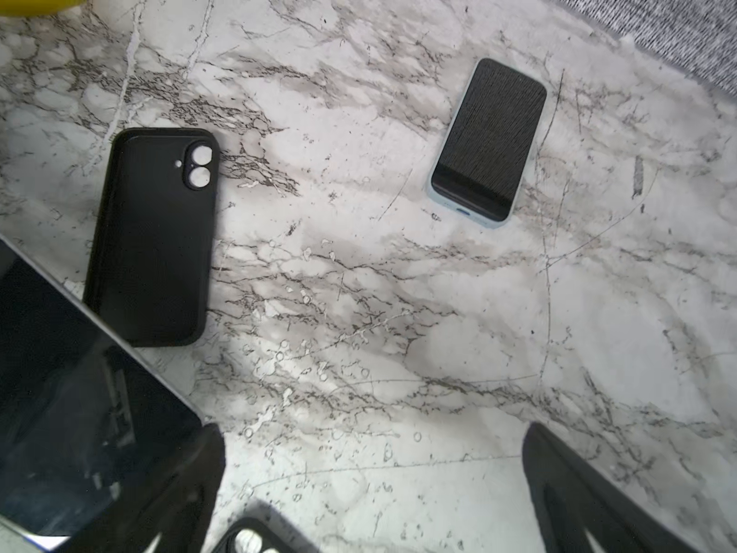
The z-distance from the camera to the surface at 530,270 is 250 mm.
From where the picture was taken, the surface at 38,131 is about 234 mm away.
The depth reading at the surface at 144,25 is 263 mm.
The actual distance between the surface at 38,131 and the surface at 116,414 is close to 224 mm.
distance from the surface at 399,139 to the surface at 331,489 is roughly 253 mm
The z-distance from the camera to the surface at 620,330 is 247 mm.
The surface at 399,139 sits 265 mm from the camera.
